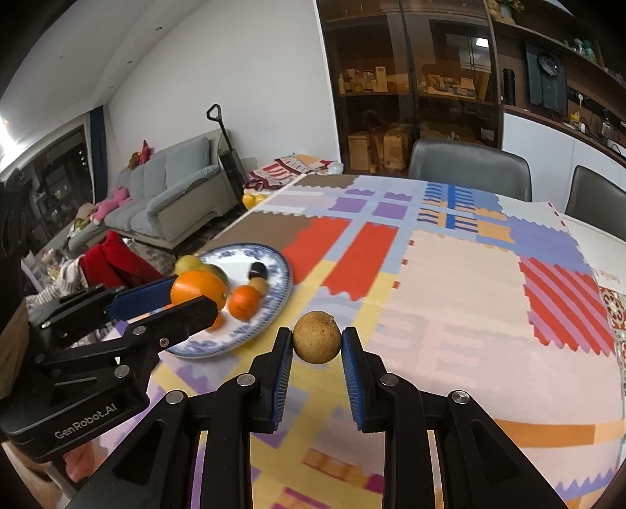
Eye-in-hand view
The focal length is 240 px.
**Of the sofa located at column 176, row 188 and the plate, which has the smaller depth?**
the plate

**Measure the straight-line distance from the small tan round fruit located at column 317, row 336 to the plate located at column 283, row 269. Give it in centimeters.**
21.9 cm

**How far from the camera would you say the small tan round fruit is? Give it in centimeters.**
11.1 cm

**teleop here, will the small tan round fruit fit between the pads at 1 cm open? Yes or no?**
no

